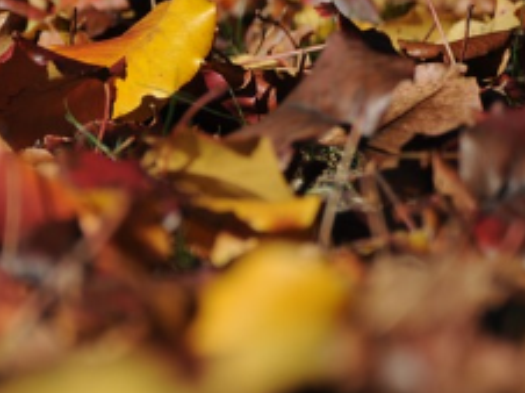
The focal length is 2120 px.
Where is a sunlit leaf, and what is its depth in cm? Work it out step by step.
Pixel: (156, 47)
Edges: (117, 80), (214, 8)
Span in the image = √((214 - 117)² + (80 - 8)²) = 121 px
Physical span ≈ 5.7 cm
Depth = focal length · physical span / span in the image = 2120 · 5.7 / 121 = 99.9 cm
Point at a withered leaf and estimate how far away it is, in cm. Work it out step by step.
Pixel: (335, 94)
Edges: (231, 138), (405, 59)
Span in the image = √((405 - 231)² + (138 - 59)²) = 191 px
Physical span ≈ 8.2 cm
Depth = focal length · physical span / span in the image = 2120 · 8.2 / 191 = 91.0 cm
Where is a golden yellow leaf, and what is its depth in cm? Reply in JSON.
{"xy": [270, 326], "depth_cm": 70.3}
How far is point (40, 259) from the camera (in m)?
0.79
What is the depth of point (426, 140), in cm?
94.7
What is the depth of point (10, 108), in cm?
100.6
